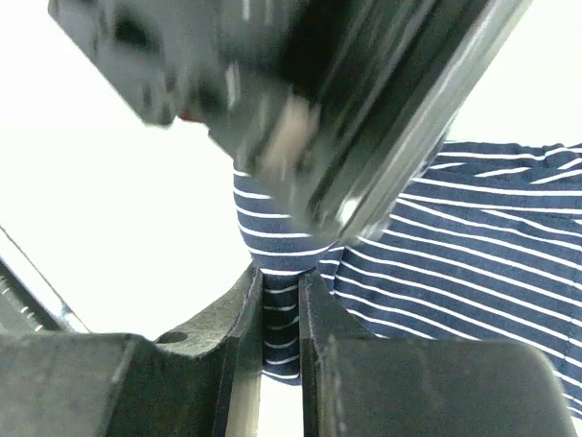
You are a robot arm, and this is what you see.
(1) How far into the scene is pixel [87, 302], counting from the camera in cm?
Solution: 18.9
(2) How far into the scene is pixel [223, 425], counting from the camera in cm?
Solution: 6.8
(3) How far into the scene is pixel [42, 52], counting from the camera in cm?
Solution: 17.6
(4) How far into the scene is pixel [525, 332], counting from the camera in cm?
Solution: 14.3
